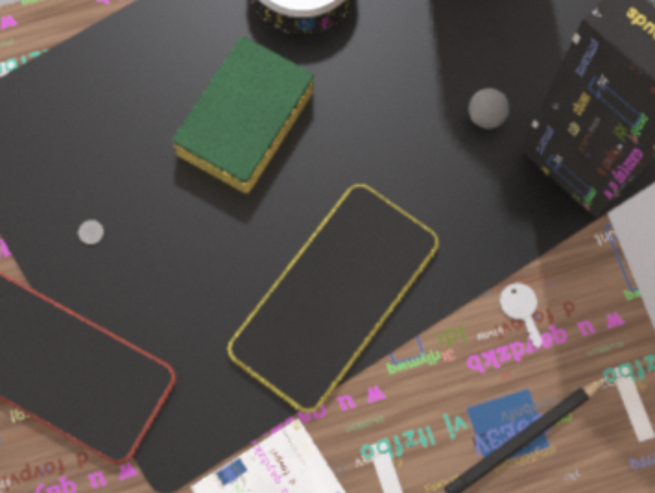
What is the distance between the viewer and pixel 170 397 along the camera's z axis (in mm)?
832

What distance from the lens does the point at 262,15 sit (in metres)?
0.909

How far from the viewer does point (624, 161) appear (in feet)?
2.566

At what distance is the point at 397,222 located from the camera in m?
0.865

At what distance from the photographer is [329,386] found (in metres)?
0.829

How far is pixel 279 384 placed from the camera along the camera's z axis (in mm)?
828

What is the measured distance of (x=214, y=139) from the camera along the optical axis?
0.859 meters
